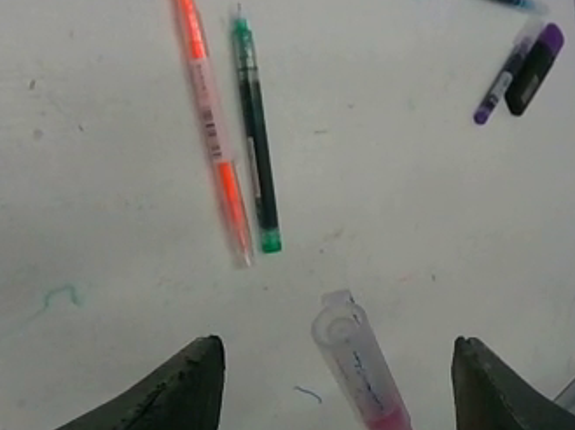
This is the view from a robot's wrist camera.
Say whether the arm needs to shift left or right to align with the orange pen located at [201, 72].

Left

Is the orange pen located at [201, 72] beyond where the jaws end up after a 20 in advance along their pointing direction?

No

